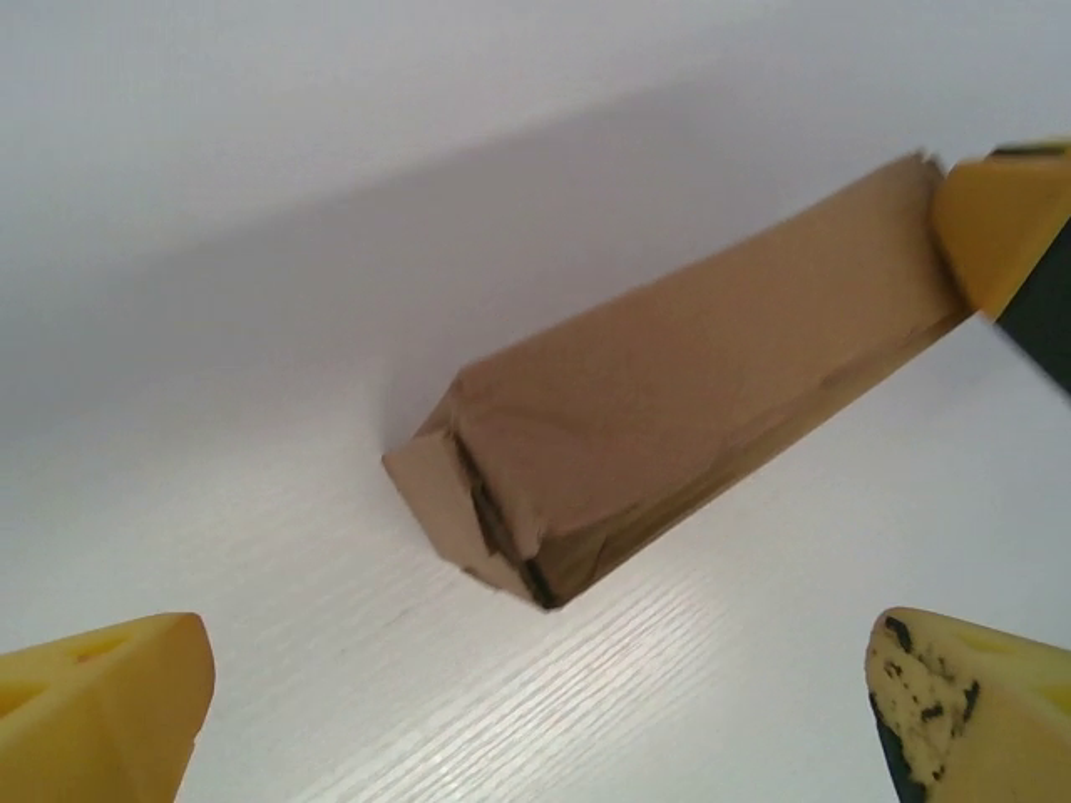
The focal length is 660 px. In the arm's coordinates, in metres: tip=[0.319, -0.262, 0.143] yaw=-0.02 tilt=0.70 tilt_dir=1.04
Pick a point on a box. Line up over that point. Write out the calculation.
Box: at (670, 402)
Where the gripper would land: (390, 558)
Gap right in the image ≈ 0.039 m
Gap up in the image ≈ 0.041 m
Image right, in the arm's axes = (cos(yaw), sin(yaw)) = (cos(-0.02), sin(-0.02)) = (1.000, -0.020)
Image up, in the arm's axes = (-sin(yaw), cos(yaw)) = (0.020, 1.000)
Move = gap right · image right + gap up · image up = 0.039 · (1.000, -0.020) + 0.041 · (0.020, 1.000) = (0.040, 0.040) m
New position = tip + move = (0.319, -0.262) + (0.040, 0.040) = (0.359, -0.222) m
Distance to move = √(0.040² + 0.040²) = 0.057 m
Lined up already (within 0.02 m)? 0.057 ≥ 0.02, so no
